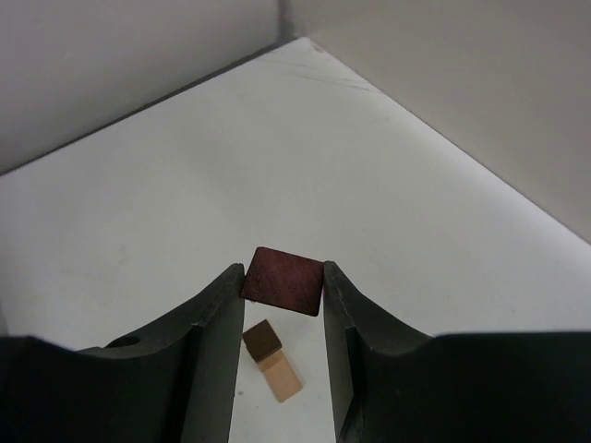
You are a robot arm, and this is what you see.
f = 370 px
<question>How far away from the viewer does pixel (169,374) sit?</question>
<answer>6.0 cm.</answer>
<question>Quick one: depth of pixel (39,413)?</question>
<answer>3.6 cm.</answer>
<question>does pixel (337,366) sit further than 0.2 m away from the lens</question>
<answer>No.</answer>
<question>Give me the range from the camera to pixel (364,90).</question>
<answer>68.5 cm.</answer>
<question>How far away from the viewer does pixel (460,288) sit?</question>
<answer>47.1 cm.</answer>
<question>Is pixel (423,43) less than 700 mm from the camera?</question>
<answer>Yes.</answer>
